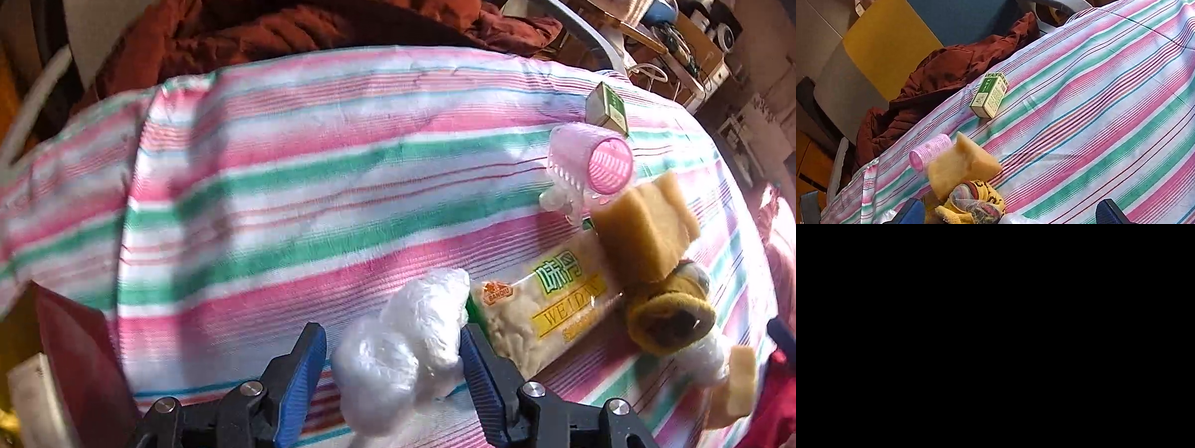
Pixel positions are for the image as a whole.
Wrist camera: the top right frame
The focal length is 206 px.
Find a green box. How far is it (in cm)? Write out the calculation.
Pixel: (989, 96)
Edge pixels: (979, 117), (1000, 72)
Apparent size = √((1000 - 979)² + (117 - 72)²) = 50 px
Real size ≈ 7.9 cm
Distance = focal length × real size / apparent size = 206 × 7.9 / 50 = 32.5 cm
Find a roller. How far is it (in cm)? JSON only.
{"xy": [931, 152], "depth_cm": 25.8}
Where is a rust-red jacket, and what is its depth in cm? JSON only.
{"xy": [931, 86], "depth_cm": 49.2}
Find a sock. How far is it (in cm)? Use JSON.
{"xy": [971, 202], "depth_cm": 19.1}
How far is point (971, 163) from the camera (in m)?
0.21
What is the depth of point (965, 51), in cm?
50.4
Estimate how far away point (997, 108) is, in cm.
31.5
